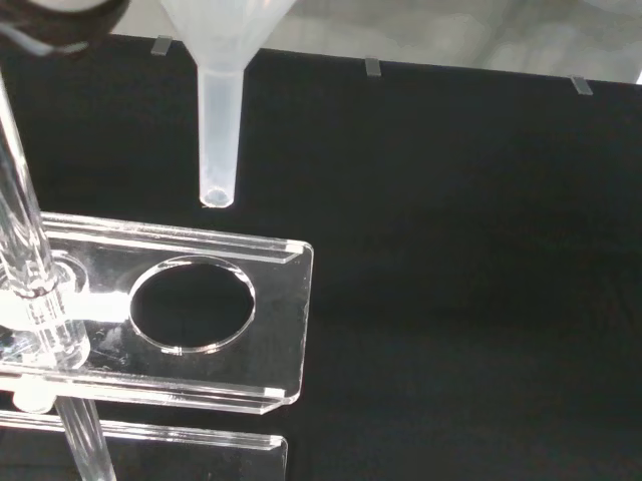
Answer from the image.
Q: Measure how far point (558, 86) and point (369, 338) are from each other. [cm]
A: 49.4
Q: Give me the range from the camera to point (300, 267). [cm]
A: 24.4
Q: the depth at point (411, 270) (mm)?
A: 515
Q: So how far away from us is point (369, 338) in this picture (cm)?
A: 45.8
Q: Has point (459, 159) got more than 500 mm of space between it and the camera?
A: Yes
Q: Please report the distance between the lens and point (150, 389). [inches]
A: 8.0
